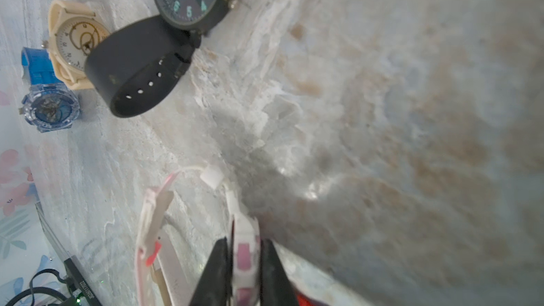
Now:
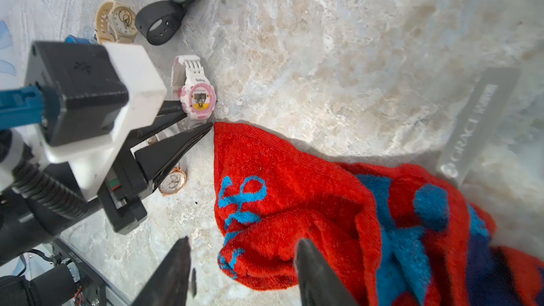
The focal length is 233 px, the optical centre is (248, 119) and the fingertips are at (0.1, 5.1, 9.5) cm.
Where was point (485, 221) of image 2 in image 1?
out of view
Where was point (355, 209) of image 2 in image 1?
out of view
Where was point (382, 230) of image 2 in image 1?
out of view
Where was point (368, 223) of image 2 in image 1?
out of view
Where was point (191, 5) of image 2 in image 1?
[210, 32]
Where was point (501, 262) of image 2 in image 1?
out of view
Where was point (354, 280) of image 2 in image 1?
out of view
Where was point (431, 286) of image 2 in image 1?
out of view
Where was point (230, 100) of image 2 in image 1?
[300, 254]
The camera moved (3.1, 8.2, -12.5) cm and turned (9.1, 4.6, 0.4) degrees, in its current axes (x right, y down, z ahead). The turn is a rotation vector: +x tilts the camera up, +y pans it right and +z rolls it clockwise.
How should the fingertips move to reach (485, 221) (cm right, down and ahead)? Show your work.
Match in image 1: out of view, so can't triangulate
Depth ≈ 11.4 cm
Right of the camera ≈ 11.6 cm
Down from the camera ≈ 4.7 cm
Offset = (right, down, depth) - fingertips = (11.6, 4.7, 11.4) - (0.1, 5.1, 9.5) = (11.5, -0.4, 1.9) cm
Between the fingers? no
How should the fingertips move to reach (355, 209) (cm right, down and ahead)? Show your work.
Match in image 1: out of view, so can't triangulate
Depth ≈ 15.8 cm
Right of the camera ≈ 7.2 cm
Down from the camera ≈ 5.7 cm
Offset = (right, down, depth) - fingertips = (7.2, 5.7, 15.8) - (0.1, 5.1, 9.5) = (7.1, 0.6, 6.3) cm
Between the fingers? no
